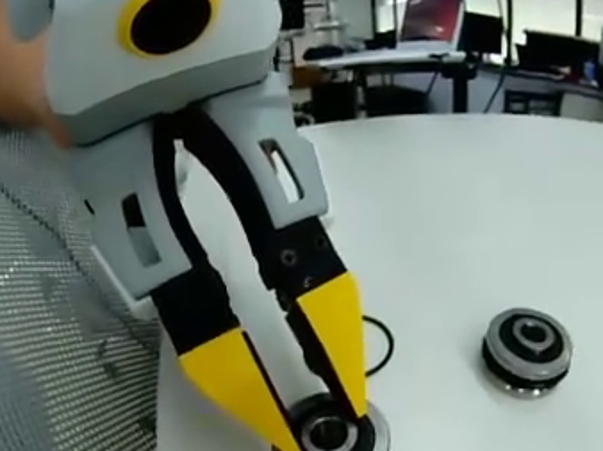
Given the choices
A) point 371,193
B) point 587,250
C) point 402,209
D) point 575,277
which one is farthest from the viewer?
point 371,193

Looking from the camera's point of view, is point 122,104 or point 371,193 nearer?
point 122,104

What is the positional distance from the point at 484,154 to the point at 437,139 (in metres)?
0.076

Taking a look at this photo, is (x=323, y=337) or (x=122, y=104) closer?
(x=122, y=104)

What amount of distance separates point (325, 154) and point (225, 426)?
36.0 centimetres

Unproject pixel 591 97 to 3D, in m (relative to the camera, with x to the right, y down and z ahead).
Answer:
(1.542, -0.835, 1.576)

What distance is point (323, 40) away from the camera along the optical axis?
3756 millimetres

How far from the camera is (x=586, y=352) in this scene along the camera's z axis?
0.471 feet

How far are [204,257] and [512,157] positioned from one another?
0.419 meters

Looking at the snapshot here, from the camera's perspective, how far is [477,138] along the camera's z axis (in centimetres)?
48.9

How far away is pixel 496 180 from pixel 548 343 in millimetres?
254

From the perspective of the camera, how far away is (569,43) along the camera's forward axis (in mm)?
1981

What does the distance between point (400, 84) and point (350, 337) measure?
2.373m

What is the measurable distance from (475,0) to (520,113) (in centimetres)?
246.6

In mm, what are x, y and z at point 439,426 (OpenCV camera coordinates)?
(54, 78, 126)

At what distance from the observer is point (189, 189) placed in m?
0.407

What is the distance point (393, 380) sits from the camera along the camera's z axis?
151 mm

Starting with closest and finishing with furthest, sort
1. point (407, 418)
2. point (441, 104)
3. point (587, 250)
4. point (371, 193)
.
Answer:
point (407, 418) → point (587, 250) → point (371, 193) → point (441, 104)

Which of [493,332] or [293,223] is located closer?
[293,223]

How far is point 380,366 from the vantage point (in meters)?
0.158

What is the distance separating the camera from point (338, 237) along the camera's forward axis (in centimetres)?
26.7

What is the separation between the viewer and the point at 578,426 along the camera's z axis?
0.358ft

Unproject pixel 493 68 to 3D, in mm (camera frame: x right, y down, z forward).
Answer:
(967, -898, 1719)
